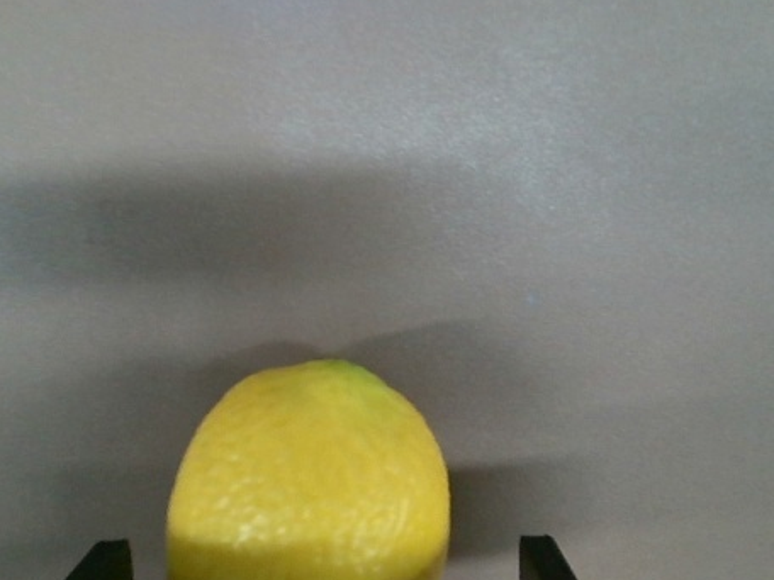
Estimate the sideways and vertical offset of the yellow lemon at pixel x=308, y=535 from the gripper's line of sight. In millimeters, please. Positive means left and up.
[+2, +20]
